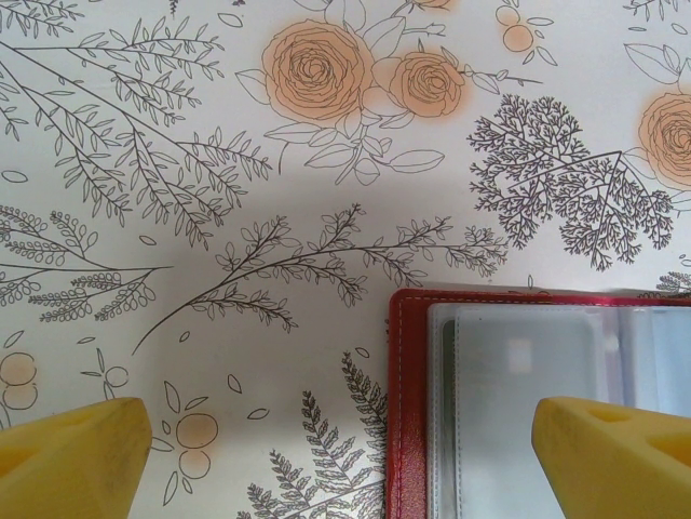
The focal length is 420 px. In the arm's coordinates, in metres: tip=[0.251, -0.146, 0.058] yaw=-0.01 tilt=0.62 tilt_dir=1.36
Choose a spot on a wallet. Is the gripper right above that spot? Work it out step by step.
Wallet: pixel (476, 357)
Going straight down, the gripper lands at: (336, 386)
Offset right in the image ~ 0.048 m
Offset up in the image ~ 0.008 m
Image right, in the arm's axes = (cos(yaw), sin(yaw)) = (cos(-0.01), sin(-0.01)) = (1.000, -0.010)
Image up, in the arm's axes = (-sin(yaw), cos(yaw)) = (0.010, 1.000)
Move = offset right * image right + offset up * image up = 0.048 * (1.000, -0.010) + 0.008 * (0.010, 1.000) = (0.048, 0.008) m
Target = tip + move = (0.251, -0.146) + (0.048, 0.008) = (0.299, -0.138) m
Distance to move = sqrt(0.048**2 + 0.008**2) = 0.049 m
Lined up (within 0.02 m)? 0.049 >= 0.02, so no
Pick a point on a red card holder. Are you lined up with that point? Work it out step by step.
Red card holder: pixel (406, 464)
Going straight down, the gripper lands at: (336, 386)
Offset right in the image ~ 0.022 m
Offset up in the image ~ -0.025 m
Image right, in the arm's axes = (cos(yaw), sin(yaw)) = (cos(-0.01), sin(-0.01)) = (1.000, -0.010)
Image up, in the arm's axes = (-sin(yaw), cos(yaw)) = (0.010, 1.000)
Move = offset right * image right + offset up * image up = 0.022 * (1.000, -0.010) + (-0.025) * (0.010, 1.000) = (0.022, -0.025) m
Target = tip + move = (0.251, -0.146) + (0.022, -0.025) = (0.273, -0.171) m
Distance to move = sqrt(0.022**2 + (-0.025)**2) = 0.033 m
Lined up (within 0.02 m)? 0.033 >= 0.02, so no
